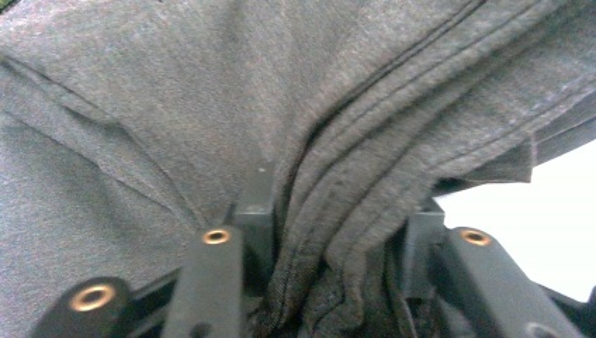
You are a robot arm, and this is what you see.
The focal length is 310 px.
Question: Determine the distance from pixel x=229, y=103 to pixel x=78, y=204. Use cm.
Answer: 7.6 cm

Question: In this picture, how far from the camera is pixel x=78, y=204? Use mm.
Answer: I'd estimate 126 mm.

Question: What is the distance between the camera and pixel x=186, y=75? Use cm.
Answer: 12.6 cm, roughly.

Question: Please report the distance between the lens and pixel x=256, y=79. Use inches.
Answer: Approximately 4.8 in.

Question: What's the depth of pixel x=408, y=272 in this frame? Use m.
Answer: 0.074 m or so.

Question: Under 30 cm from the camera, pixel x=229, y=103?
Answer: yes

